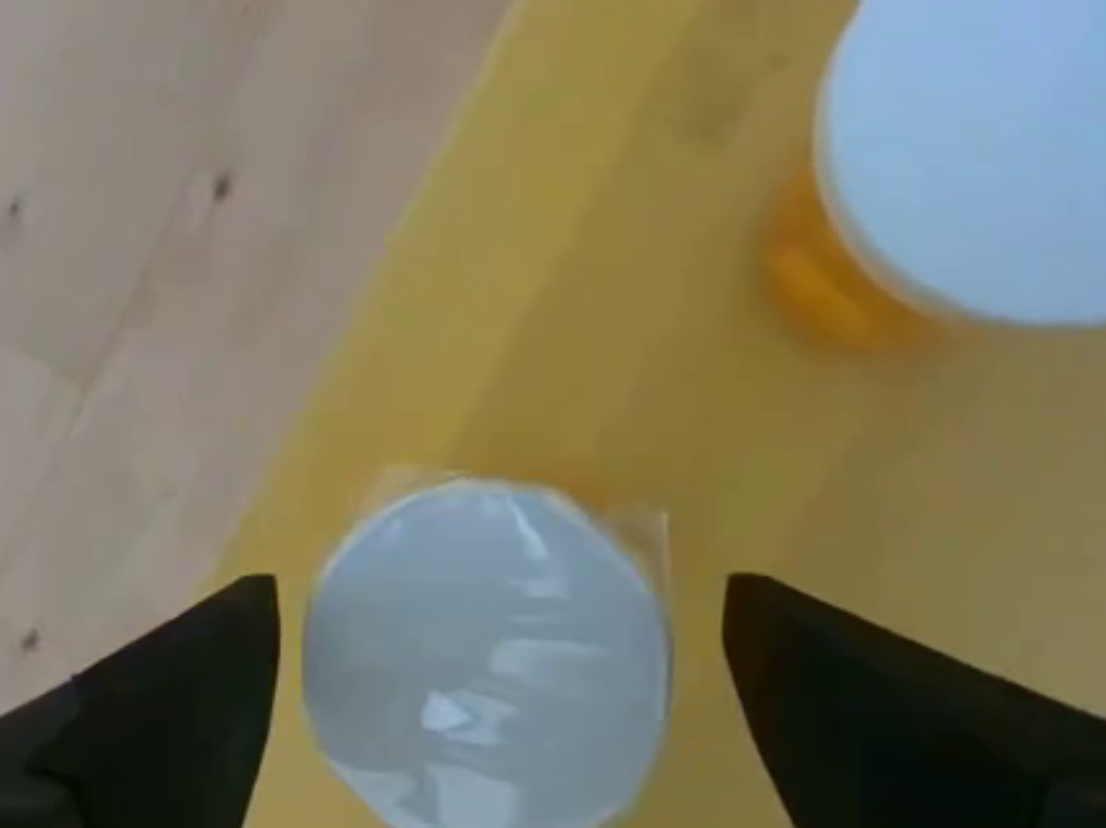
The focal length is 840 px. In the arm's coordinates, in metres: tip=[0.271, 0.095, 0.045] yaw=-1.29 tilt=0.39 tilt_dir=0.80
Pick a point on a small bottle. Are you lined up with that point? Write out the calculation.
Small bottle: at (489, 669)
Going straight down, the gripper lands at: (508, 616)
Gap right in the image ~ -0.001 m
Gap up in the image ~ -0.003 m
Image right, in the arm's axes = (cos(yaw), sin(yaw)) = (cos(-1.29), sin(-1.29)) = (0.277, -0.961)
Image up, in the arm's axes = (-sin(yaw), cos(yaw)) = (0.961, 0.277)
Move = gap right * image right + gap up * image up = -0.001 * (0.277, -0.961) + (-0.003) * (0.961, 0.277) = (-0.003, 0.000) m
Target = tip + move = (0.271, 0.095) + (-0.003, 0.000) = (0.268, 0.095) m
Distance to move = sqrt((-0.003)**2 + 0.000**2) = 0.003 m
Lined up (within 0.02 m)? 0.003 < 0.02, so yes
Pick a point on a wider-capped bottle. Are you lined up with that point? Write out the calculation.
Wider-capped bottle: at (1030, 155)
Going straight down, the gripper lands at: (508, 616)
Gap right in the image ~ 0.054 m
Gap up in the image ~ 0.051 m
Image right, in the arm's axes = (cos(yaw), sin(yaw)) = (cos(-1.29), sin(-1.29)) = (0.277, -0.961)
Image up, in the arm's axes = (-sin(yaw), cos(yaw)) = (0.961, 0.277)
Move = gap right * image right + gap up * image up = 0.054 * (0.277, -0.961) + 0.051 * (0.961, 0.277) = (0.064, -0.038) m
Target = tip + move = (0.271, 0.095) + (0.064, -0.038) = (0.335, 0.057) m
Distance to move = sqrt(0.064**2 + (-0.038)**2) = 0.074 m
Lined up (within 0.02 m)? 0.074 >= 0.02, so no
